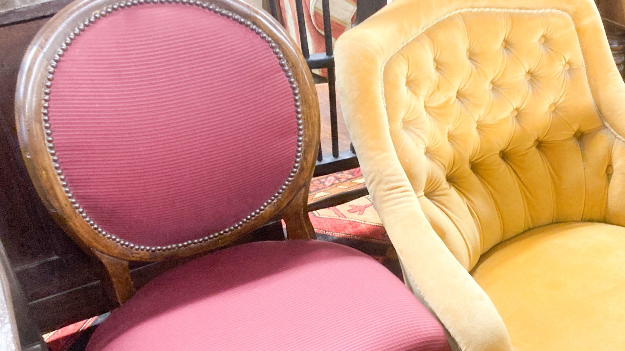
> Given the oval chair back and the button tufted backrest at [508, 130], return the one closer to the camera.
The oval chair back.
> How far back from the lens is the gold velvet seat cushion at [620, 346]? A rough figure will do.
1.4m.
